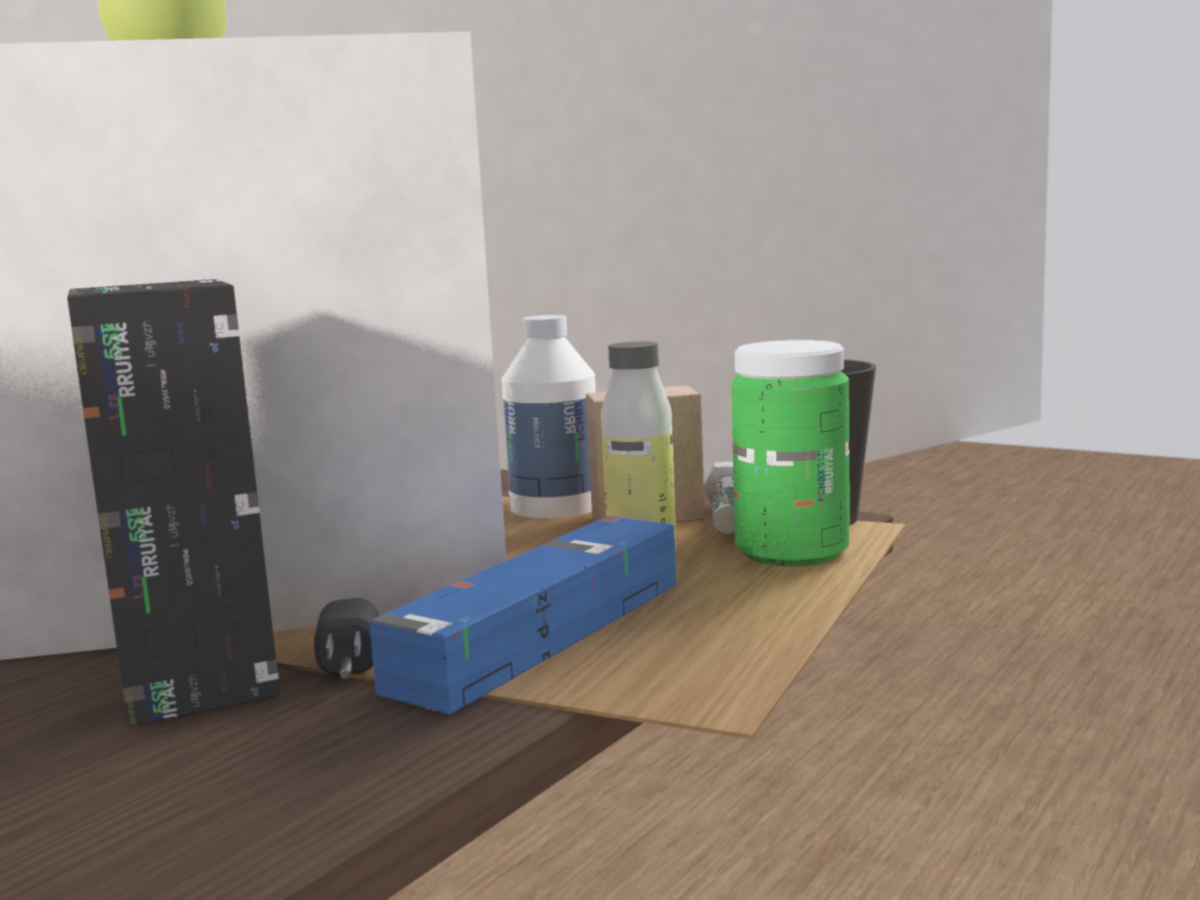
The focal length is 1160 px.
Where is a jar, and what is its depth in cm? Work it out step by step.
Pixel: (791, 452)
Opposite edges: (733, 454), (848, 453)
Size in the image = √((848 - 733)² + (454 - 453)²) = 115 px
Physical size ≈ 6.7 cm
Distance from the camera = focal length × physical size / size in the image = 1160 × 6.7 / 115 = 67.6 cm
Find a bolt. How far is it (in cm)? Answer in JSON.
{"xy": [721, 495], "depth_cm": 76.2}
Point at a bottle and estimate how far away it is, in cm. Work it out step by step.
Pixel: (637, 437)
Opposite edges: (603, 451), (672, 448)
Size in the image = √((672 - 603)² + (451 - 448)²) = 69 px
Physical size ≈ 4.1 cm
Distance from the camera = focal length × physical size / size in the image = 1160 × 4.1 / 69 = 68.9 cm
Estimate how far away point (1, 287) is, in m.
0.565
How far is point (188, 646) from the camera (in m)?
0.514
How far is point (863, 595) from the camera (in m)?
3.254
